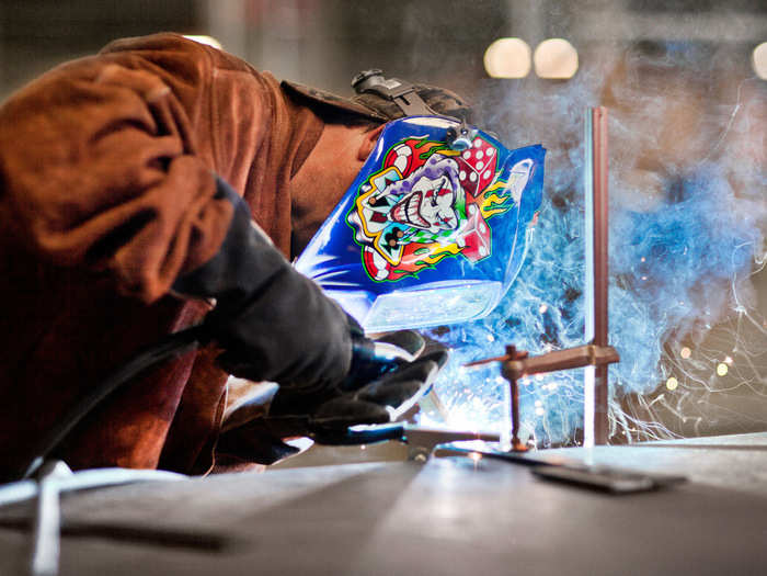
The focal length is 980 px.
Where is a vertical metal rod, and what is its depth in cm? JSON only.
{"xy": [600, 269], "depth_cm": 124.1}
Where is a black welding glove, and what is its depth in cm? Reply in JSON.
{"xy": [270, 311], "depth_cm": 92.6}
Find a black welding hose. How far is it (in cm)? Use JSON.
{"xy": [115, 383], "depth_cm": 94.0}
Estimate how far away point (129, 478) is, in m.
0.890
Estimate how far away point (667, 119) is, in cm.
143.8
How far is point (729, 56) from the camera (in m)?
1.449
